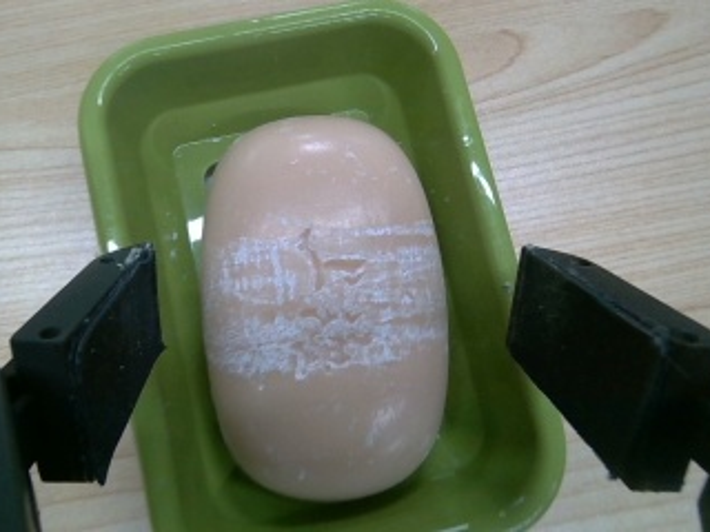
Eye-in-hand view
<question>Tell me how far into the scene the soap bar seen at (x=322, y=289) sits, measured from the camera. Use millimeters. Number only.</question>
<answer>103</answer>
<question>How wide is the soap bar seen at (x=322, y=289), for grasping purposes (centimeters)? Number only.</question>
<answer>5.4</answer>
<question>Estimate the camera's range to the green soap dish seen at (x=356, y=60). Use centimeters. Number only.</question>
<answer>12.3</answer>
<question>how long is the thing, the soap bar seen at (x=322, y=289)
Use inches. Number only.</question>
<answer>3.4</answer>
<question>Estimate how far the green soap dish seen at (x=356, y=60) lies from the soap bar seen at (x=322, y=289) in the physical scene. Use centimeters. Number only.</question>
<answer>6.2</answer>
